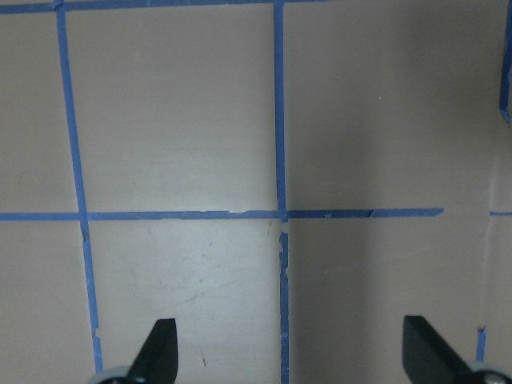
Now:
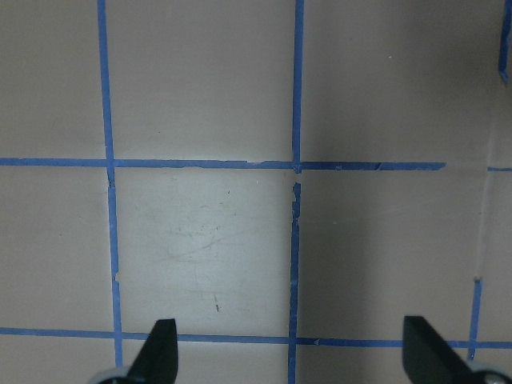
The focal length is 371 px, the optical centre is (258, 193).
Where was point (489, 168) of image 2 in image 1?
[491, 213]
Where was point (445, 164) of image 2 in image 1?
[443, 209]
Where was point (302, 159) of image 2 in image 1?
[288, 208]
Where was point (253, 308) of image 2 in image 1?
[241, 362]
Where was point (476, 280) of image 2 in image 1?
[479, 329]
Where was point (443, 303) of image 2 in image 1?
hidden
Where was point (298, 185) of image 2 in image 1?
[285, 234]
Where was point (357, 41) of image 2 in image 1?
[344, 80]
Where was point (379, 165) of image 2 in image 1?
[372, 212]
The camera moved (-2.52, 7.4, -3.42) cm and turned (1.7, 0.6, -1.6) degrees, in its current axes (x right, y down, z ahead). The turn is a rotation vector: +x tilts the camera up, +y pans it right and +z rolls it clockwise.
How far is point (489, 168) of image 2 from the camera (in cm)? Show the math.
Same point in image 1: (491, 213)
Lens distortion: small
With the camera's turn undone = (491, 213) rotated by (-1.7, -0.6, 1.6) degrees = (485, 230)
Shift in y = 230 - 168 = 62 px
Pixels from centre = 230 - 193 = 37 px
Depth = (focal length * move down - pixels from centre * move ahead) / shift = (371 * 7.4 - 37 * (-3.42)) / 62 = (2745.4 - (-126.54)) / 62 = 2871.94 / 62 = 46.3 cm
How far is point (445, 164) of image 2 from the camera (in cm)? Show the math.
Same point in image 1: (443, 209)
Lens distortion: small
With the camera's turn undone = (443, 209) rotated by (-1.7, -0.6, 1.6) degrees = (438, 225)
Shift in y = 225 - 164 = 61 px
Pixels from centre = 225 - 193 = 32 px
Depth = (focal length * move down - pixels from centre * move ahead) / shift = (371 * 7.4 - 32 * (-3.42)) / 61 = (2745.4 - (-109.44)) / 61 = 2854.84 / 61 = 46.8 cm
